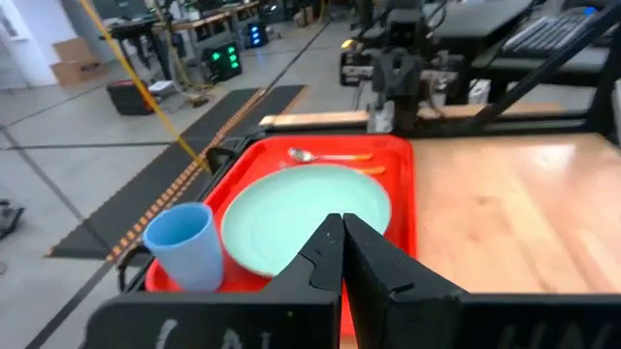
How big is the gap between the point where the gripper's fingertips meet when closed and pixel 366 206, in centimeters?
38.6

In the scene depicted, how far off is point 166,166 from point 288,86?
1.86 metres

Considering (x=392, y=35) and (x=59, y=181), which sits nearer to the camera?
(x=392, y=35)

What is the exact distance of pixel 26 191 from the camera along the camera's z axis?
8.471ft

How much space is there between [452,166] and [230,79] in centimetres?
443.7

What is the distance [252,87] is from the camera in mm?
3984

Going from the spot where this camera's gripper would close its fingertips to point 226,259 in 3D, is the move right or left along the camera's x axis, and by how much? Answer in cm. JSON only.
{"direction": "left", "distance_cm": 13.5}

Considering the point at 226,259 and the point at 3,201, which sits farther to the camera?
the point at 3,201

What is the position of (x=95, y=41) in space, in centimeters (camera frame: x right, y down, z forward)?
(-377.8, -237.5, 540.1)

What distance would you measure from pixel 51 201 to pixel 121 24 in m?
2.29

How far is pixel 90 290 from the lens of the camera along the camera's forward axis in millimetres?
1598

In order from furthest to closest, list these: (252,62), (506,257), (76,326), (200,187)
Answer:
(252,62)
(200,187)
(76,326)
(506,257)

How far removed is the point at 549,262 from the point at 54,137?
454.5 cm

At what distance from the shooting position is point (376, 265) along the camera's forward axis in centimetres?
6.9

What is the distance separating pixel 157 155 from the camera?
108.72 inches

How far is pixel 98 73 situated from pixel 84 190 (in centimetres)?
419.8

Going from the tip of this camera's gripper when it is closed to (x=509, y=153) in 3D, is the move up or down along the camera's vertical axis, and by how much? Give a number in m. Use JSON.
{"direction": "up", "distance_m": 0.064}

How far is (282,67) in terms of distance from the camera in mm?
4616

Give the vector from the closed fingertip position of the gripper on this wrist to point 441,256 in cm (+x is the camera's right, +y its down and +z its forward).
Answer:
(15.7, 8.3, 29.7)

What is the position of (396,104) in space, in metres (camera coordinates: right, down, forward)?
(0.175, -0.156, 0.663)

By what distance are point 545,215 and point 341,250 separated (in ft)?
1.59

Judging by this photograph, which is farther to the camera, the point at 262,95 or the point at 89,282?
the point at 262,95

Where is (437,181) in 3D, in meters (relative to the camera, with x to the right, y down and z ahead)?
(0.213, 0.007, 0.541)

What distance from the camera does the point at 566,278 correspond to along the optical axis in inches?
13.91

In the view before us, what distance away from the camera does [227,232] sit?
45.9 cm

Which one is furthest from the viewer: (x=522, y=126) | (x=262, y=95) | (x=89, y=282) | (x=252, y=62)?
(x=252, y=62)

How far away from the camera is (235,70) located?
4.60 meters
